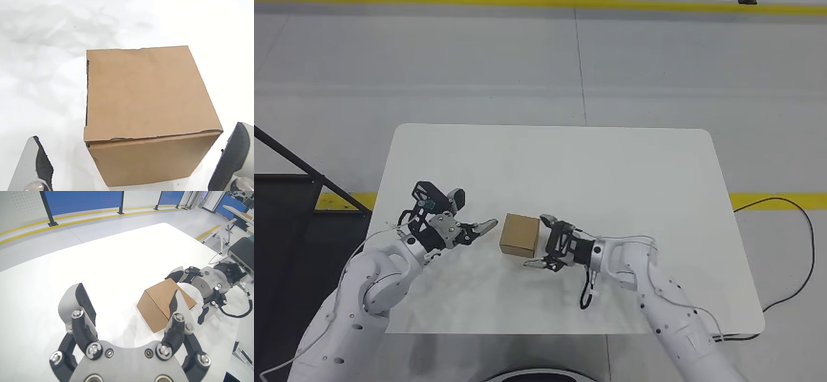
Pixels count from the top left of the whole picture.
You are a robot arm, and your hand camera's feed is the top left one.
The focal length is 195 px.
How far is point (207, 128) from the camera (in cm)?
11.5
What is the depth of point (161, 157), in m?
0.133
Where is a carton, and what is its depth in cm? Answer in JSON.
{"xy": [145, 93], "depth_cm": 12.7}
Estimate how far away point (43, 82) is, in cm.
24.7
